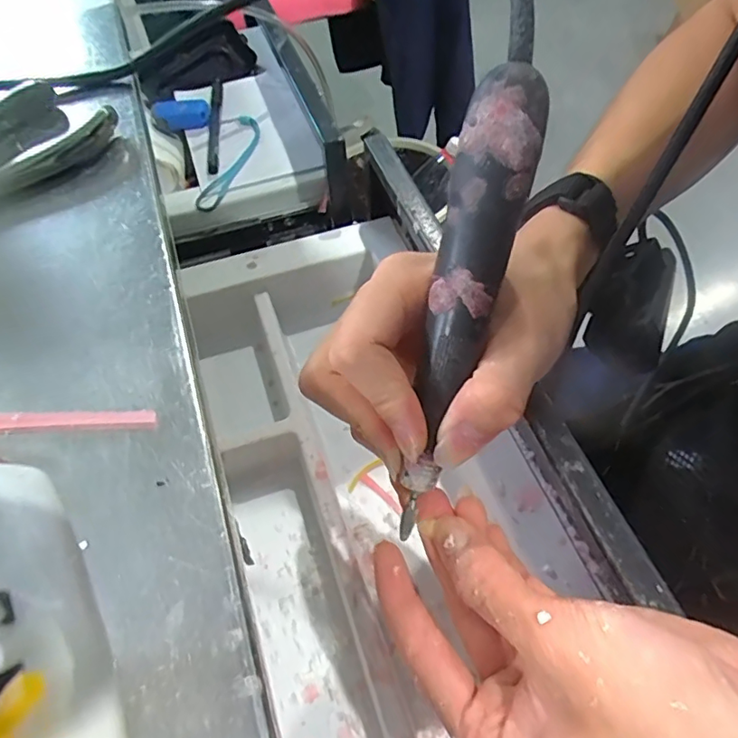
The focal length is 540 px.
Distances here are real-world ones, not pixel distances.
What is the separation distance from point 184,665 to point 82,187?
0.183 m

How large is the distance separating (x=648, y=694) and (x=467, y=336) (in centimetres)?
11.5

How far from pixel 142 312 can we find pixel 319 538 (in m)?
0.175

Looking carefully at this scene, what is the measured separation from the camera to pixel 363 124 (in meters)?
1.665

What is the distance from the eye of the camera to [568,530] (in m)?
0.274

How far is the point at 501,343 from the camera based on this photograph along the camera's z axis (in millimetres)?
197

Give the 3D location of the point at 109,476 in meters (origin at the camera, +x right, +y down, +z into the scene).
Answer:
(-0.069, 0.029, 0.143)

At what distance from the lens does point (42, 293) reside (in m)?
0.186

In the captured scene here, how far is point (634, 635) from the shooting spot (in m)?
0.156

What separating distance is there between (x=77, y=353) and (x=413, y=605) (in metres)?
0.149

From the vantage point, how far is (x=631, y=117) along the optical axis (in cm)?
30.3

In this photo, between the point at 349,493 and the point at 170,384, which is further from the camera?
the point at 349,493

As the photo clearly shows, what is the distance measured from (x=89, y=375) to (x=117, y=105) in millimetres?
149

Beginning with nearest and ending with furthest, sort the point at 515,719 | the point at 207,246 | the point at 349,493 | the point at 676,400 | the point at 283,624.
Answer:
the point at 515,719
the point at 283,624
the point at 349,493
the point at 676,400
the point at 207,246

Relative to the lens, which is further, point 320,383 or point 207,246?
point 207,246

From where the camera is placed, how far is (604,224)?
0.258 metres

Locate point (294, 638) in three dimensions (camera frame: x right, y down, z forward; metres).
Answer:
(-0.039, 0.139, 0.277)

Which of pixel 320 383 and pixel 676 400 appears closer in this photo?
pixel 320 383

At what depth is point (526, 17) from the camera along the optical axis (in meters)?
0.183

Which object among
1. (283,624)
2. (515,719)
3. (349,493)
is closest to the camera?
(515,719)

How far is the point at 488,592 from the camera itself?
17.6 cm

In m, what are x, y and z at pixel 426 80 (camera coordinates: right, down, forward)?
(0.117, -0.591, 1.122)

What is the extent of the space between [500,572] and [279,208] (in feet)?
1.116
